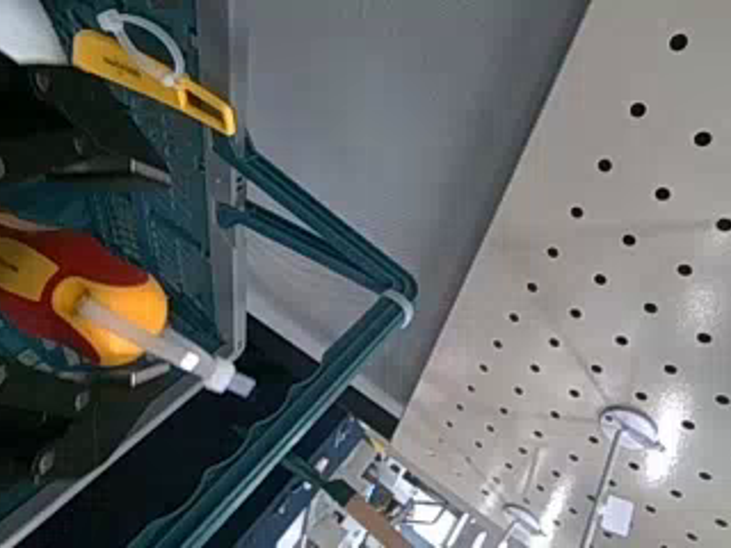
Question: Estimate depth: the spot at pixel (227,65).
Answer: 8.4 in from the camera.

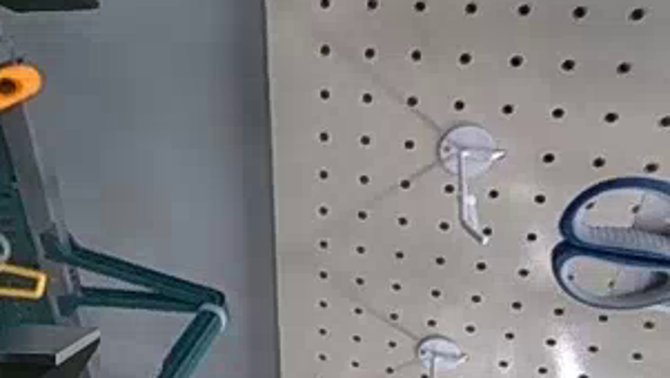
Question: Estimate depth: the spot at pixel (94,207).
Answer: 18.0 in from the camera.

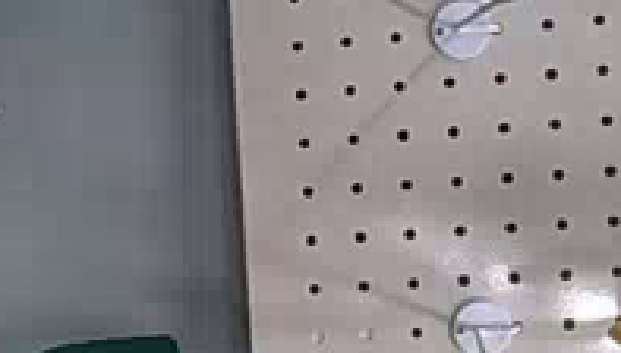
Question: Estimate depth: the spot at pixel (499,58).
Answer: 15.9 in from the camera.

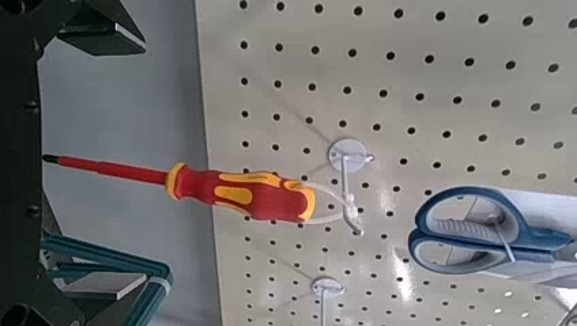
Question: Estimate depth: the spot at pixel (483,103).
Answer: 9.1 in from the camera.

